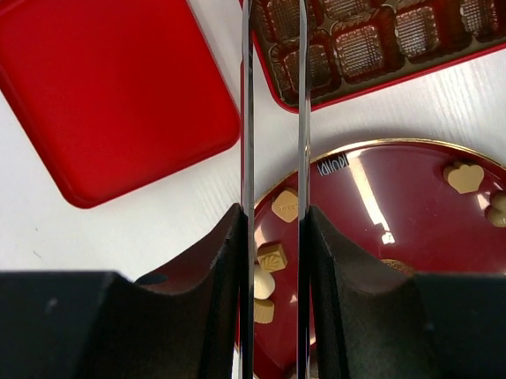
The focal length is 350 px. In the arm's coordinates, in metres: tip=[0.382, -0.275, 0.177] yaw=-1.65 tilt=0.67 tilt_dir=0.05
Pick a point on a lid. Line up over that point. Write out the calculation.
Lid: at (112, 85)
Spot straight below the gripper: (295, 156)
Offset right in the picture ~ -0.160 m
Offset up in the picture ~ 0.062 m
Picture right, in the arm's axes = (cos(yaw), sin(yaw)) = (cos(-1.65), sin(-1.65)) = (-0.079, -0.997)
Picture up, in the arm's axes = (-sin(yaw), cos(yaw)) = (0.997, -0.079)
Move = offset right * picture right + offset up * picture up = -0.160 * (-0.079, -0.997) + 0.062 * (0.997, -0.079) = (0.074, 0.155) m
Goal = tip + move = (0.382, -0.275) + (0.074, 0.155) = (0.456, -0.120) m
Length of the move = sqrt(0.074**2 + 0.155**2) = 0.172 m
Lined up before moving (within 0.02 m)? 0.172 >= 0.02, so no
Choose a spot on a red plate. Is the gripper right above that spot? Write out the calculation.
Red plate: at (390, 201)
Spot straight below the gripper: (295, 156)
Offset right in the picture ~ 0.083 m
Offset up in the picture ~ -0.039 m
Picture right, in the arm's axes = (cos(yaw), sin(yaw)) = (cos(-1.65), sin(-1.65)) = (-0.079, -0.997)
Picture up, in the arm's axes = (-sin(yaw), cos(yaw)) = (0.997, -0.079)
Move = offset right * picture right + offset up * picture up = 0.083 * (-0.079, -0.997) + (-0.039) * (0.997, -0.079) = (-0.045, -0.080) m
Goal = tip + move = (0.382, -0.275) + (-0.045, -0.080) = (0.337, -0.355) m
Length of the move = sqrt((-0.045)**2 + (-0.080)**2) = 0.092 m
Lined up (within 0.02 m)? 0.092 >= 0.02, so no
